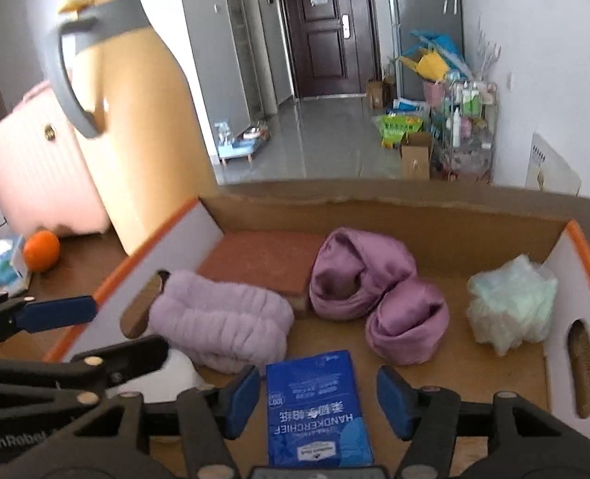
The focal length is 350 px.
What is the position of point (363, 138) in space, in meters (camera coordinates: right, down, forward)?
(0.564, -0.873, 2.828)

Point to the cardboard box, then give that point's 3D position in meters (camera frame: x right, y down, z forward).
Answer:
(468,213), at (0.128, -0.022, 0.237)

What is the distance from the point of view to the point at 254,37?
11.219 ft

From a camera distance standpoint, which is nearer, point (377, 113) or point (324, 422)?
point (324, 422)

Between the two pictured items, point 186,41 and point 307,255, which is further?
point 186,41

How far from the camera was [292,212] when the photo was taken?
11.63 inches

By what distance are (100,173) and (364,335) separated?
1.011 ft

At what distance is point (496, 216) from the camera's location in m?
0.229

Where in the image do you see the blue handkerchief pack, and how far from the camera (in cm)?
(319, 416), 16.4 cm

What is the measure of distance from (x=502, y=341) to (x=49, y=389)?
0.236 m

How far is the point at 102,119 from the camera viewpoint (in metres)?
0.283

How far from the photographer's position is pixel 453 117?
1641mm

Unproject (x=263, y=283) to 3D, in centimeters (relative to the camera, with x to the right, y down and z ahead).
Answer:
(-2.3, 3.2, 25.6)

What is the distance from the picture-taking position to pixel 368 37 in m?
3.703

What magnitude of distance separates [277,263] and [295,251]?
0.019m

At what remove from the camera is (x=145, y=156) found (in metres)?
0.318

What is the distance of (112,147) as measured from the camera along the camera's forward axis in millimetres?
302

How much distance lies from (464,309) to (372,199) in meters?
0.111

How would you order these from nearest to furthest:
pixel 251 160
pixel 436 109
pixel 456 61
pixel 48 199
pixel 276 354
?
pixel 276 354 < pixel 48 199 < pixel 456 61 < pixel 436 109 < pixel 251 160
